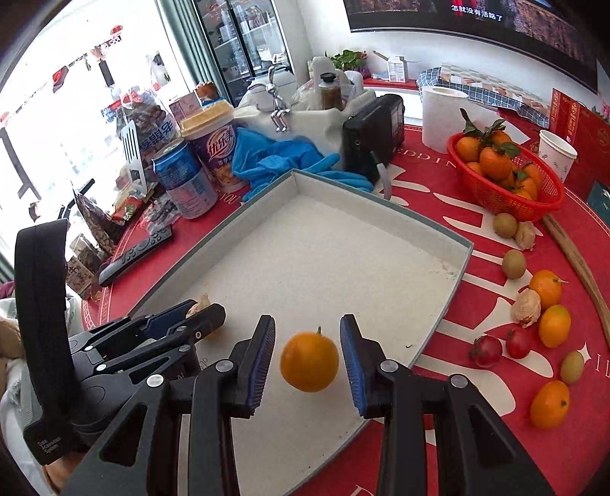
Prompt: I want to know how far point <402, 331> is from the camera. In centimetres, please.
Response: The depth is 15.8 cm.

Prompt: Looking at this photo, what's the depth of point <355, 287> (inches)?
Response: Roughly 7.5 in from the viewpoint.

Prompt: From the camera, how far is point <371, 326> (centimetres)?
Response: 16.7 cm from the camera.

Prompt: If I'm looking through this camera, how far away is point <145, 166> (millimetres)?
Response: Roughly 384 mm.

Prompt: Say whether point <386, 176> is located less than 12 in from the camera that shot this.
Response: yep

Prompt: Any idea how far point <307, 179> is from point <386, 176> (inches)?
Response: Looks like 3.3 in.

